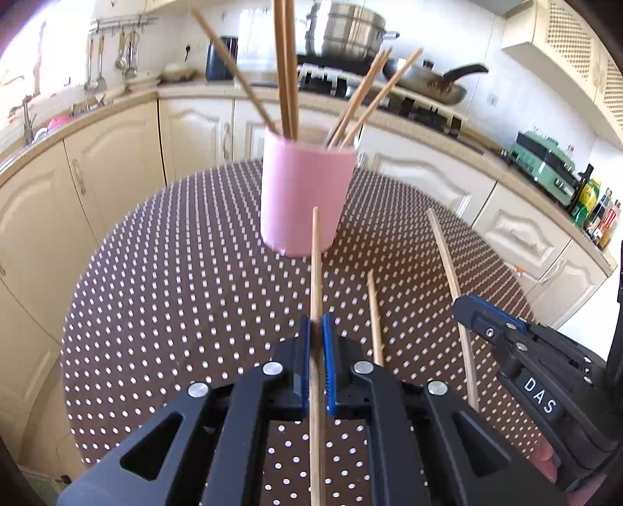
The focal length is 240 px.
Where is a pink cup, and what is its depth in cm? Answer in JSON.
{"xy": [303, 176], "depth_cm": 17.2}
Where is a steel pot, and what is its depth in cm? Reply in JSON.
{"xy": [420, 79], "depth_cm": 51.8}
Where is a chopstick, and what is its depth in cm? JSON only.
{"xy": [238, 76], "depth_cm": 13.4}
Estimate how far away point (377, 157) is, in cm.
59.7
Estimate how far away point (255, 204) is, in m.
0.282
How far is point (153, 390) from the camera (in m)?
0.120
